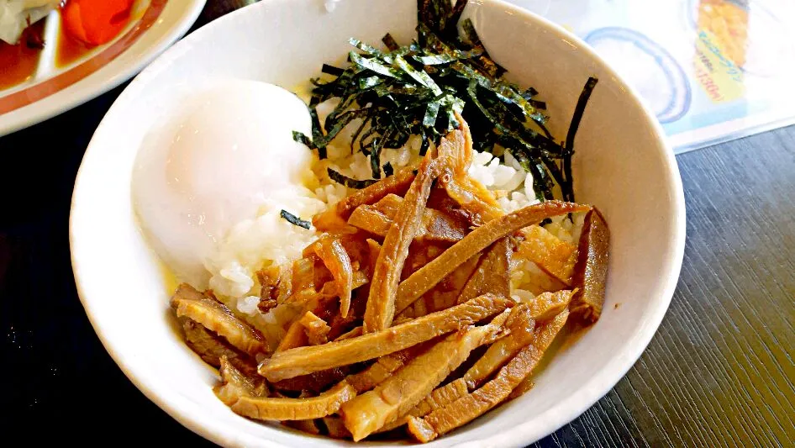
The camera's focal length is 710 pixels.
Question: Which has the larger distance to the camera, the soft-boiled egg at column 218, row 169 or point column 97, row 15?
Answer: Point column 97, row 15

Question: Let me check the distance from the soft-boiled egg at column 218, row 169 to the shredded nori strip at column 349, row 180. Use centimeters. Round it.
Answer: About 3 cm

Question: Point column 419, row 200 further away than point column 503, row 110? Write 1 for yes and 0 for no.
Answer: 0

Question: Tell me the distance between the camera and the shredded nori strip at column 349, row 180. Use centimeters. Round it.
Answer: About 19 cm

Question: Say the depth of point column 232, row 75. Use centimeters. Round it.
Answer: About 20 cm

